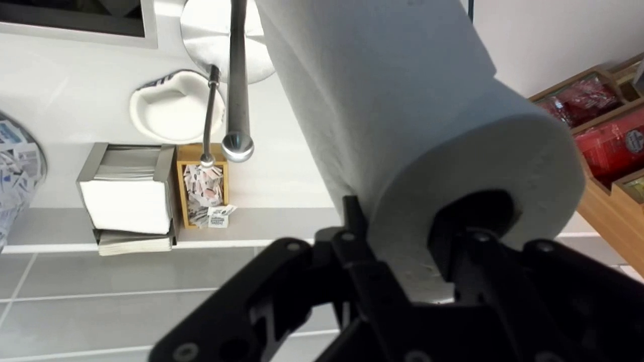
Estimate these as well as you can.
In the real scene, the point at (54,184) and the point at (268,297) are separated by 0.80 m, point to point.
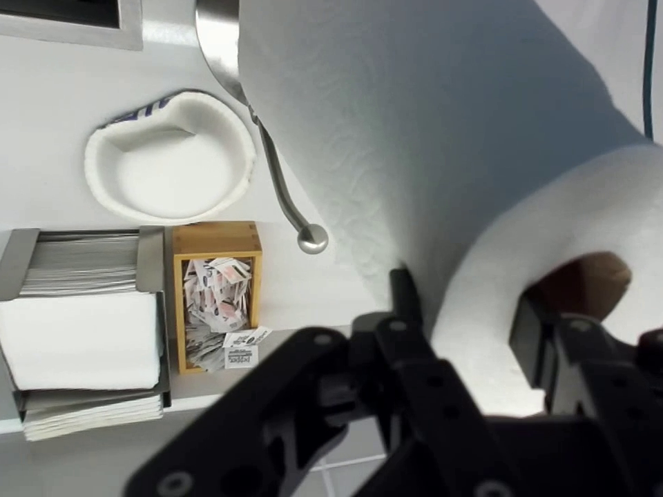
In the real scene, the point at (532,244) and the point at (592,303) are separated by 0.04 m, point to point.
